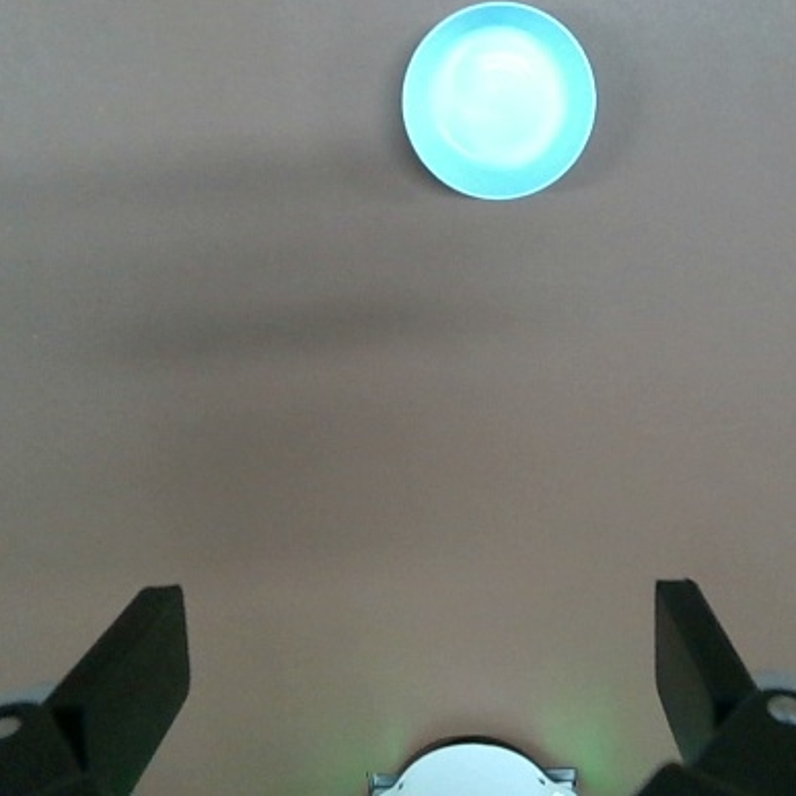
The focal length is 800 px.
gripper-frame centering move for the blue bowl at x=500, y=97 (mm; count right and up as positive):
[32, 154]
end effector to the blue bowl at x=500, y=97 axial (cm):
38.0
